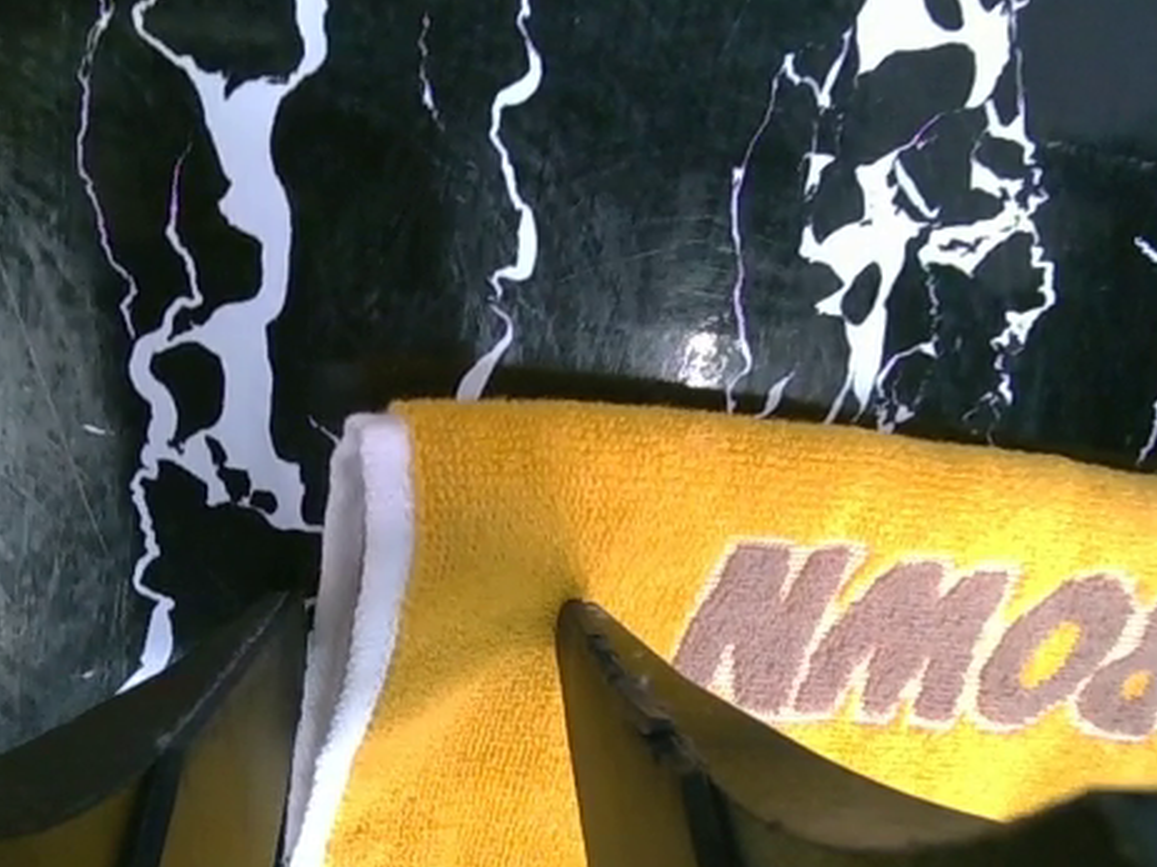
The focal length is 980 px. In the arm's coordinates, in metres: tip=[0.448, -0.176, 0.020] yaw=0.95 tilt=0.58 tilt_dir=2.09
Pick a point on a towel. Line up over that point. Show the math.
Towel: at (993, 630)
Spot straight below the gripper: (426, 630)
Error right in the image ≈ 0.106 m
Error up in the image ≈ -0.011 m
Image right, in the arm's axes = (cos(yaw), sin(yaw)) = (cos(0.95), sin(0.95)) = (0.582, 0.813)
Image up, in the arm's axes = (-sin(yaw), cos(yaw)) = (-0.813, 0.582)
Move = error right * image right + error up * image up = 0.106 * (0.582, 0.813) + (-0.011) * (-0.813, 0.582) = (0.071, 0.080) m
Goal = tip + move = (0.448, -0.176) + (0.071, 0.080) = (0.519, -0.096) m
Distance to move = sqrt(0.071^2 + 0.080^2) = 0.107 m
Lined up already (within 0.02 m)? 0.107 >= 0.02, so no
